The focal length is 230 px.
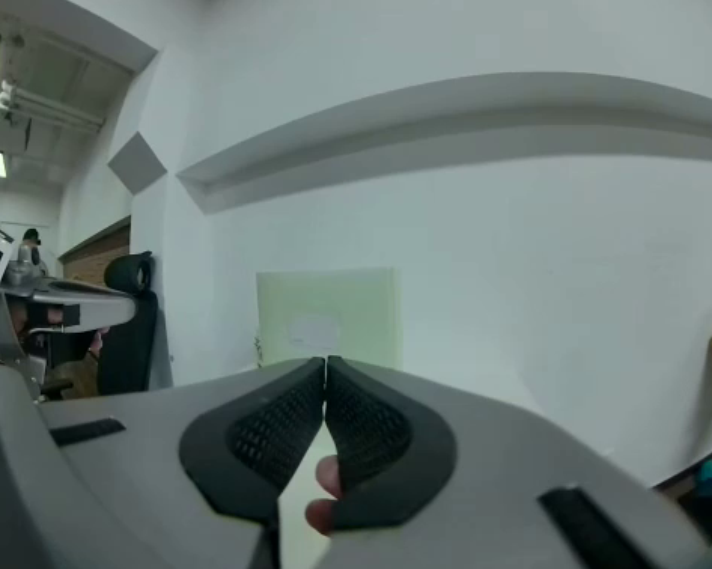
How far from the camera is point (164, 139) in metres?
0.601

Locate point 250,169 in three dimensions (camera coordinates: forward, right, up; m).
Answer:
(0.747, -0.406, 0.439)

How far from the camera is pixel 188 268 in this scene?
0.778 m

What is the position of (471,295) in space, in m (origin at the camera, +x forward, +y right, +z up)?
(0.572, 0.301, -0.035)

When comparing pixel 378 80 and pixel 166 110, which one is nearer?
pixel 378 80

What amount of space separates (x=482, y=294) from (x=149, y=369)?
3.372 feet

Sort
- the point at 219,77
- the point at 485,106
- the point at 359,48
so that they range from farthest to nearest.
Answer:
the point at 219,77 > the point at 485,106 > the point at 359,48

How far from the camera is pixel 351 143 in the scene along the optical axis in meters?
0.626

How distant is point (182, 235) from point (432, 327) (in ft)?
3.127

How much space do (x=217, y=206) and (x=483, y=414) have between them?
103.6cm

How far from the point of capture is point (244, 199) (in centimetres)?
76.4

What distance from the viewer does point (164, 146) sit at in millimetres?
609

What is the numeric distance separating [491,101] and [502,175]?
0.204 meters

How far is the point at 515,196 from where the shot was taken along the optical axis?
0.512 meters

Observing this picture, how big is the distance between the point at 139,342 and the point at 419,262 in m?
0.916

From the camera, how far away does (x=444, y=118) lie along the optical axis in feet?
1.751

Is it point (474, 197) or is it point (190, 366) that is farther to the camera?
point (190, 366)

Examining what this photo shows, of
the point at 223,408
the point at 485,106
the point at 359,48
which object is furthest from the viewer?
the point at 485,106

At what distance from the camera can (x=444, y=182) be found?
0.562m

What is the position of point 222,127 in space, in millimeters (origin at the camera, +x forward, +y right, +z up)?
(574, -450, 524)

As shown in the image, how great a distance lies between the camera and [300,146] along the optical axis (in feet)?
2.134

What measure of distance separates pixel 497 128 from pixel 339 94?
0.449 m

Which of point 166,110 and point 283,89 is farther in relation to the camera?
point 166,110
